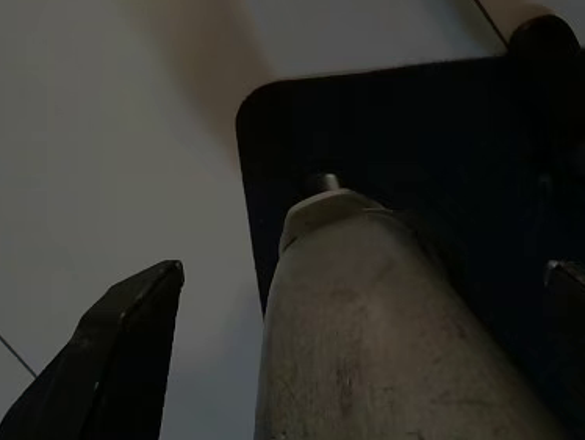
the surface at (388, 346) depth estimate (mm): 129
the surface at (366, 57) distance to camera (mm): 573
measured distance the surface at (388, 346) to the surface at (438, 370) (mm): 12
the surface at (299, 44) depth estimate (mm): 572
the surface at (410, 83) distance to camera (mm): 578
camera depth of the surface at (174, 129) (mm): 580
